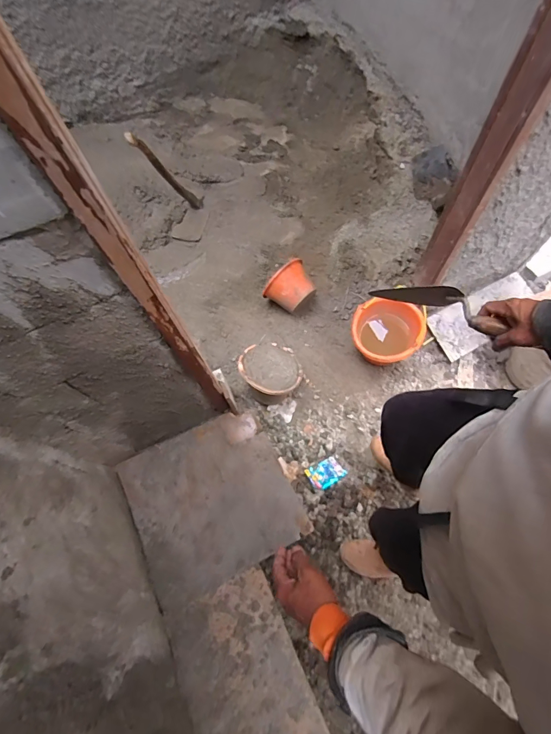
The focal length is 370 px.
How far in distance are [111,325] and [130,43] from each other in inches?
78.94

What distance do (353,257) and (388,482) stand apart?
1.01 meters

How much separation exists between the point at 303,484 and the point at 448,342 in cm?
86.0

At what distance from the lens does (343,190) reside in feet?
6.64

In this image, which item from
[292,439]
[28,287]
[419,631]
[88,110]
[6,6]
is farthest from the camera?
[88,110]

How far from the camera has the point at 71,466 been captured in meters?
1.15

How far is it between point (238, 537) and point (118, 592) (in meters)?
0.41

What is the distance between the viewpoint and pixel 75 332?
775mm

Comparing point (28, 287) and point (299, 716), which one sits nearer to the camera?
point (28, 287)

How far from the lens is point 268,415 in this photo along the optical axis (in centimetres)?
153.4

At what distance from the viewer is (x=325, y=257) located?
1.77m

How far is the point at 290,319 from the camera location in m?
1.75

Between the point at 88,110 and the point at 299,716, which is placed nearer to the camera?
the point at 299,716

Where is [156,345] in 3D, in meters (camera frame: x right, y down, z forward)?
(-0.297, -0.052, 0.945)

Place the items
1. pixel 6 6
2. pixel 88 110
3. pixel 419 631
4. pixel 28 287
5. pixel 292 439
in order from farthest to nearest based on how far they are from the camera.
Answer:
1. pixel 88 110
2. pixel 6 6
3. pixel 292 439
4. pixel 419 631
5. pixel 28 287

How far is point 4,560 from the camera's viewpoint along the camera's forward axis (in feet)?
2.46

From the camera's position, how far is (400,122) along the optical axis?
5.998 feet

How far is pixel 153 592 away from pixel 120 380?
755 mm

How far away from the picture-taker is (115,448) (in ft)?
4.33

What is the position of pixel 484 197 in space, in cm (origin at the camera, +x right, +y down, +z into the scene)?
(57.7, -46.8, 103.4)

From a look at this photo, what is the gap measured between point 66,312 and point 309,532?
103.1 cm

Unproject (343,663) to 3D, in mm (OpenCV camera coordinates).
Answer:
(75, 326, 399)
